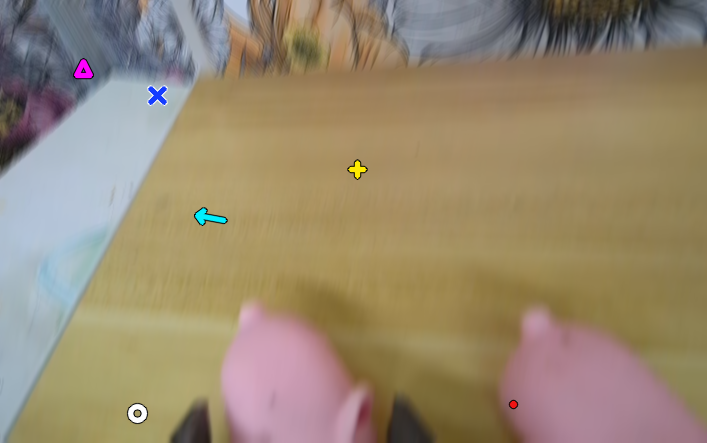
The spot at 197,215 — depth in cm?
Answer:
15.3
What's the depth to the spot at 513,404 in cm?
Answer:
9.4
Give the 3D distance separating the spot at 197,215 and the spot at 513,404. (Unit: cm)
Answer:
12.0
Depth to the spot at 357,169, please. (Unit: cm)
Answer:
16.2
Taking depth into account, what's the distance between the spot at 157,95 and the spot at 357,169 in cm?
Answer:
45.6
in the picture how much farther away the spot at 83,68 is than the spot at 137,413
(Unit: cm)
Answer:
44.4
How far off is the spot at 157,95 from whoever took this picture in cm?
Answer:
50.4
